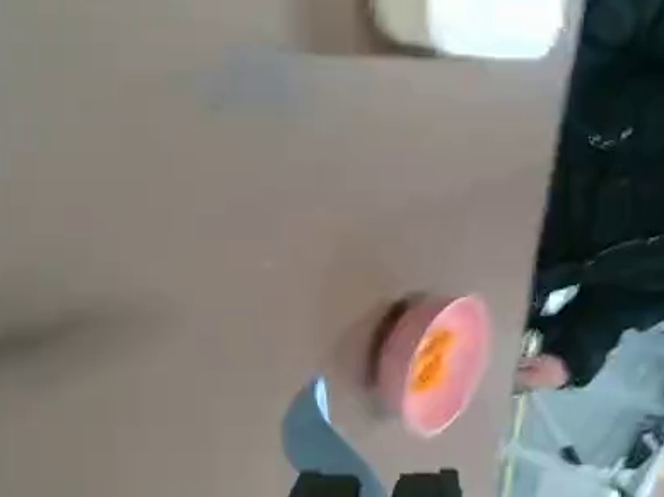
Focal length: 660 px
Tell me which of point column 557, row 468 and point column 251, row 262 is more distant from the lens.
Point column 557, row 468 is farther.
Estimate, in the real 3D scene, the distance from point column 323, row 228 to point column 250, row 446.
Around 17.5 cm.
Estimate depth: point column 524, row 91.
Roughly 70.8 cm from the viewpoint.
Please report the distance between the lens and point column 323, row 228.
Roughly 50.8 cm.
Seen from the camera, which is farther off, point column 250, row 446 or point column 113, row 339?
The more distant is point column 250, row 446.
Estimate how far from the lens point column 576, row 147 is.
Point column 576, row 147 sits about 109.7 cm away.
